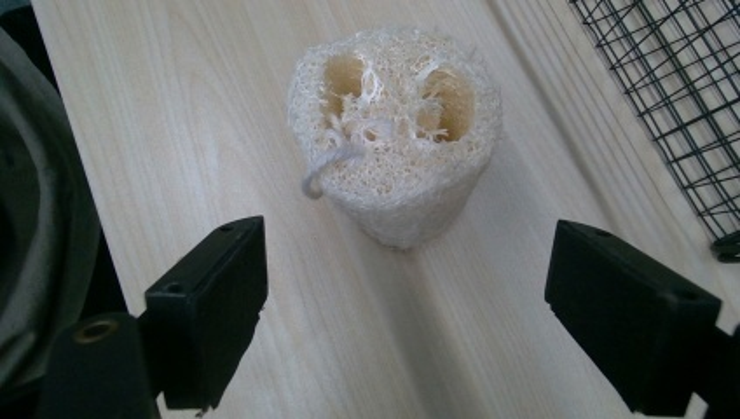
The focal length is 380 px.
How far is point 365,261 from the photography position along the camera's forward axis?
17.7 centimetres

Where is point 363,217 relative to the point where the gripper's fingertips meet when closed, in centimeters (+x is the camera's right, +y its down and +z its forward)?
(-1.0, -0.4, 0.2)

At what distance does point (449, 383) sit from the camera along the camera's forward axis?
0.547ft

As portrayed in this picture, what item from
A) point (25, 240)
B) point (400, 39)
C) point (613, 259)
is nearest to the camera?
point (613, 259)

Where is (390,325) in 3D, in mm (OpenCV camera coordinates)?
(9, 53, 172)

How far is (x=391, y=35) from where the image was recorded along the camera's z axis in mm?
116

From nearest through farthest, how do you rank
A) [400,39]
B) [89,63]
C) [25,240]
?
[400,39] < [89,63] < [25,240]

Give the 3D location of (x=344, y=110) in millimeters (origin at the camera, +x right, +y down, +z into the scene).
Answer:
(-7, -28, 108)

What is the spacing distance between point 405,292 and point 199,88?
0.481 feet

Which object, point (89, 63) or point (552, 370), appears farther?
point (89, 63)

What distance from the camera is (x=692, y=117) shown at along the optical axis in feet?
0.58

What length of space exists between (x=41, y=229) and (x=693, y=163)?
1.261 ft

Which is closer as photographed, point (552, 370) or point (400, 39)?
point (400, 39)

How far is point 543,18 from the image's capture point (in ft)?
0.63

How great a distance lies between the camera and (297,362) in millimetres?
171

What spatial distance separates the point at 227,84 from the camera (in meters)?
0.20

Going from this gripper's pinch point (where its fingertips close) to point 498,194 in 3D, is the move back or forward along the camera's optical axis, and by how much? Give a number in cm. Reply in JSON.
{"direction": "forward", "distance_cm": 6.6}

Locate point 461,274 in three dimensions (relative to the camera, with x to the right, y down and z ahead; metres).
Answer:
(0.042, 0.030, 0.174)

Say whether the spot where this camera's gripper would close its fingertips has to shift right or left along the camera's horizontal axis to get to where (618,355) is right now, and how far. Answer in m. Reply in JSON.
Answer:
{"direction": "right", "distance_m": 0.040}

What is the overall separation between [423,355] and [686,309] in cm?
12.1

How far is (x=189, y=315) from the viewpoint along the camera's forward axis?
63 millimetres

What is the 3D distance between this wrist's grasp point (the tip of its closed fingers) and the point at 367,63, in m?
0.05

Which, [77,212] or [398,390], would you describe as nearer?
[398,390]

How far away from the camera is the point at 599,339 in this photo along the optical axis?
0.08 metres

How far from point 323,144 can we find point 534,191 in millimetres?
119

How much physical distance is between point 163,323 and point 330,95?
71mm

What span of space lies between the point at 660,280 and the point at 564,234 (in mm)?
24
